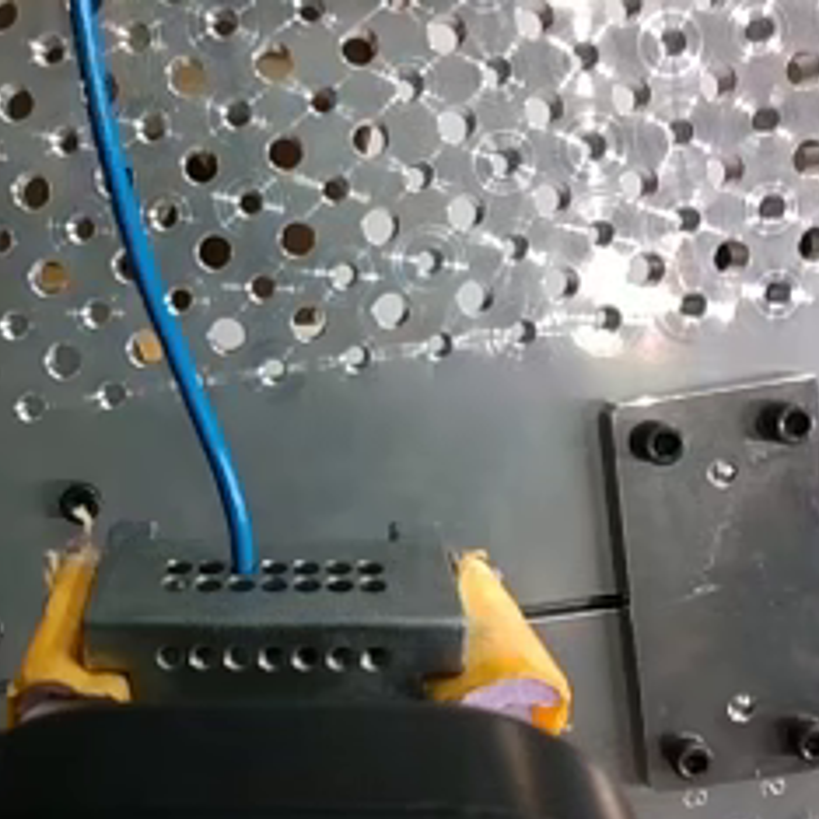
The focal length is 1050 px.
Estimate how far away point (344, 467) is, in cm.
25.8
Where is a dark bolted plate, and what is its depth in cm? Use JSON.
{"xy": [726, 586], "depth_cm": 25.9}
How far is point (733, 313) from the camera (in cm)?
25.2
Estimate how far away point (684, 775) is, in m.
0.263
